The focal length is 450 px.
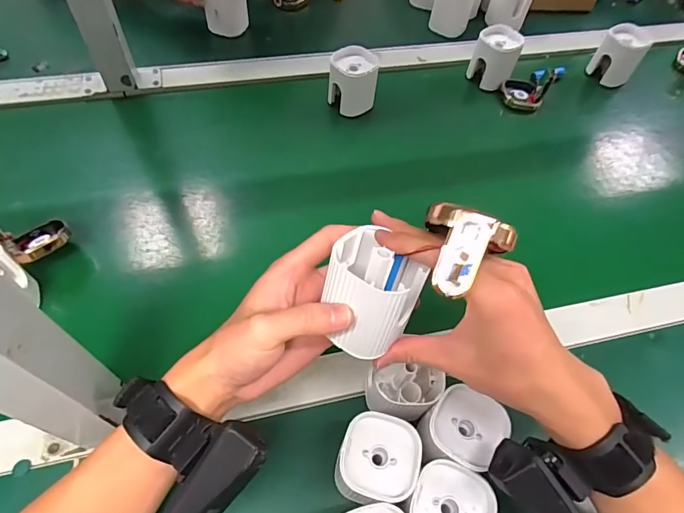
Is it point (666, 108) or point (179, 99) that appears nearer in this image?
point (179, 99)

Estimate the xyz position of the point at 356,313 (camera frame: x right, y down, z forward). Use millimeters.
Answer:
(8, 34, 261)

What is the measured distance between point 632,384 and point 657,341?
57 mm

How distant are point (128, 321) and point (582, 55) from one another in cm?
73.4

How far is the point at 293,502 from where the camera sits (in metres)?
0.369

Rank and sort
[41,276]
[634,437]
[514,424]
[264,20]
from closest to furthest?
[634,437]
[514,424]
[41,276]
[264,20]

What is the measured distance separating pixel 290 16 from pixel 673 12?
760 mm

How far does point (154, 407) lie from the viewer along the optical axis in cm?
27.0

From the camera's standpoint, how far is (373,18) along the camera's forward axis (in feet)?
2.560

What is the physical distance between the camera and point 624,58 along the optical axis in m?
0.645

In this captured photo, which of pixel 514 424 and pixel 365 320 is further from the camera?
pixel 514 424

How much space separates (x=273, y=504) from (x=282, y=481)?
1.8 centimetres

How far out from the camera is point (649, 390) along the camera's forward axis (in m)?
0.421

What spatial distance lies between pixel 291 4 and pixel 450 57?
0.272 metres

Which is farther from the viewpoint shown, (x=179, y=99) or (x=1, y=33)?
(x=1, y=33)

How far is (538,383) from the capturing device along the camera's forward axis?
0.849 feet

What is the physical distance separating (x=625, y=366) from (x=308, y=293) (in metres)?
0.331

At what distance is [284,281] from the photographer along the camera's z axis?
28.9 cm

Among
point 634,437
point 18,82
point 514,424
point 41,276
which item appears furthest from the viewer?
point 18,82

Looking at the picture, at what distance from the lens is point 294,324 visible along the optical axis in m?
0.259

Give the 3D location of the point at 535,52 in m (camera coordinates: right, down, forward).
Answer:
(0.313, -0.329, 0.719)

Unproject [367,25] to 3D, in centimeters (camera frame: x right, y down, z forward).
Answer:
(4.4, -40.3, 78.0)

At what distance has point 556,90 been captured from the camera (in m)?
0.716
